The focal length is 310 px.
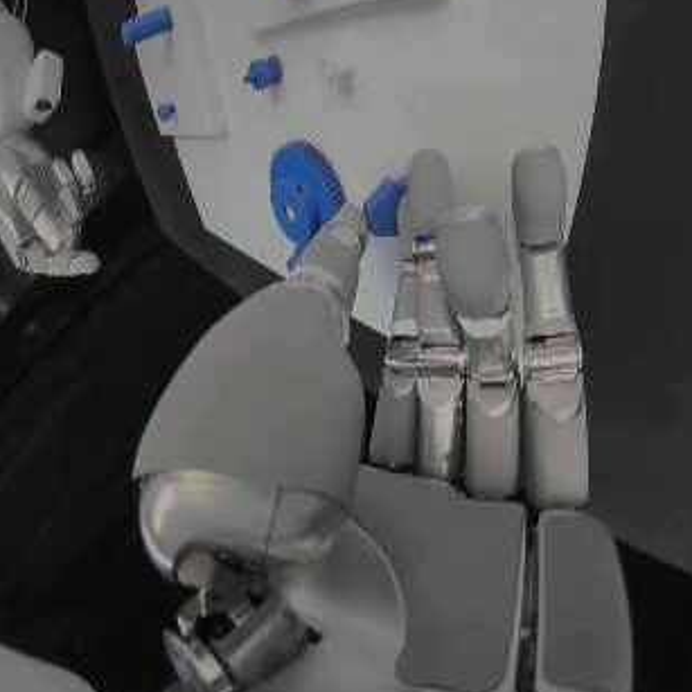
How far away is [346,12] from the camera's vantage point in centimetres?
9.7

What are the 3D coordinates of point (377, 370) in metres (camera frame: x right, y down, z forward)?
(0.027, 0.018, 0.269)

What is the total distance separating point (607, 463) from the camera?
14.9 cm

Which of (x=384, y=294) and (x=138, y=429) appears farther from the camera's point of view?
(x=138, y=429)

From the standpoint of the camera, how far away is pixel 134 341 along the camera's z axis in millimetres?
911

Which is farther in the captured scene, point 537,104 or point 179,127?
point 179,127

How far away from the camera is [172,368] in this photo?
824 mm

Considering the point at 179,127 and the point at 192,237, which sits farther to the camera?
the point at 192,237

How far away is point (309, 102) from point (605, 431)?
9.09 inches

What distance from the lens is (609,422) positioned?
0.134 m

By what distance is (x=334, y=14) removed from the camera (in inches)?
3.97

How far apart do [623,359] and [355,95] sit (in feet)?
0.551

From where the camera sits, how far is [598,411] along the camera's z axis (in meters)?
0.136

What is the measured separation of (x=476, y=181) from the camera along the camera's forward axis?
110mm

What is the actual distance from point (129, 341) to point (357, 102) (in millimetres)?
1106

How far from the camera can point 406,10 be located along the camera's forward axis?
0.083 m

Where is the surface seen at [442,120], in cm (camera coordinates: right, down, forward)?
(3.9, -7.2, 10.3)

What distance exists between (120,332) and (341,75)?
1180 mm

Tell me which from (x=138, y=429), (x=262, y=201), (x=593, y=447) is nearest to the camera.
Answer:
(x=593, y=447)

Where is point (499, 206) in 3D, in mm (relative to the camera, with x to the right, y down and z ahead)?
(64, -45, 109)

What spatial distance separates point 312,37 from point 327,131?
1.63 inches

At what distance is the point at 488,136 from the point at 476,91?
0.015 meters

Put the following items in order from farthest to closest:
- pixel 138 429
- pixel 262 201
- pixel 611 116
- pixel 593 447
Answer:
pixel 138 429
pixel 262 201
pixel 593 447
pixel 611 116
